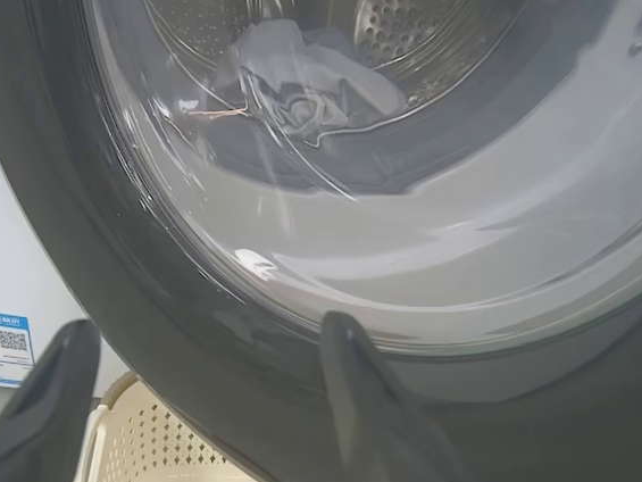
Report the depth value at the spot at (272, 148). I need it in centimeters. Roughly 41.4 centimeters.
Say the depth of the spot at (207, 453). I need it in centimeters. The camera is 51.8 centimeters from the spot at (207, 453).
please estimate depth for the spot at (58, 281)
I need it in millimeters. Somewhere near 431 millimeters.
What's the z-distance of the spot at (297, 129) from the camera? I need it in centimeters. Depth: 43.4 centimeters.
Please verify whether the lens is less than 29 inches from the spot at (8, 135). yep
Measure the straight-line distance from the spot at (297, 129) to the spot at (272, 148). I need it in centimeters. I get 3.2 centimeters.
